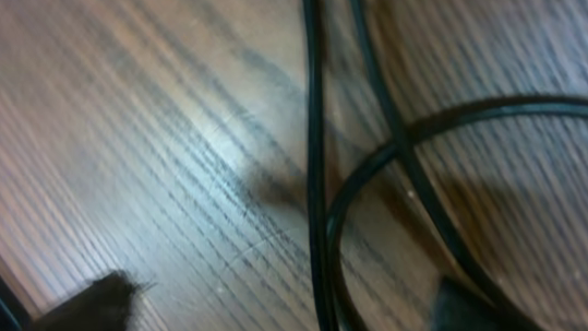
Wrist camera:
Does the camera see the spot at pixel 164,298 from a shorter distance than the spot at pixel 154,2? no
Is the spot at pixel 107,216 further back in the scene than the spot at pixel 309,166? yes
What's the depth of the spot at pixel 486,66 in this frame? A rough figure will do. 9 centimeters
does the spot at pixel 121,48 exceed 30 centimeters in distance from the camera no
Give an estimate of the distance between the spot at pixel 107,216 and the spot at pixel 250,72. A rough figure will do. 9 centimeters
Estimate depth: the spot at pixel 250,72. A rough figure will do. 11 centimeters
